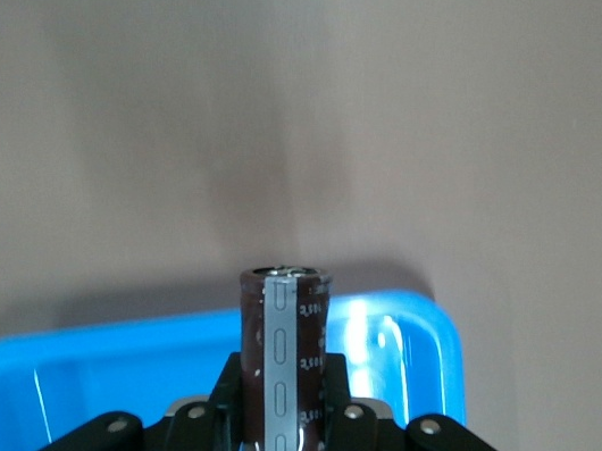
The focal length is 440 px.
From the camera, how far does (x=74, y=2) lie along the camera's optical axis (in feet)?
0.75

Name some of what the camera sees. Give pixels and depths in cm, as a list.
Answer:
- electrolytic capacitor (283, 370): 13.0 cm

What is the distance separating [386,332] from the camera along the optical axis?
0.26 m

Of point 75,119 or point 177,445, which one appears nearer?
point 177,445

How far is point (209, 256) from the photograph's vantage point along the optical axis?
0.817ft

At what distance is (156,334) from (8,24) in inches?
6.95

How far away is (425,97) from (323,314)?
155 mm

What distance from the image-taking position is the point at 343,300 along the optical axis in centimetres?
22.6

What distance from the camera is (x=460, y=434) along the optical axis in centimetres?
10.6

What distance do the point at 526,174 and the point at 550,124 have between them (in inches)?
1.19

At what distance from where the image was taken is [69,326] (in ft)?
0.83

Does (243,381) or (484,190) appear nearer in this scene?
(243,381)

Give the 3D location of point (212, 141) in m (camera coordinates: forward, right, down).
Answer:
(0.240, -0.048, -0.045)

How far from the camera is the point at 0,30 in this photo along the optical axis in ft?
0.76

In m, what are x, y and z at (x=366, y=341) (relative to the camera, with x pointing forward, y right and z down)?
(0.256, 0.038, 0.068)

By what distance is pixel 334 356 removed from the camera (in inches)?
6.32

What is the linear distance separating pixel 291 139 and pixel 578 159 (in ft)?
0.54

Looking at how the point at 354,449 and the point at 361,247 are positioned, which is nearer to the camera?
the point at 354,449
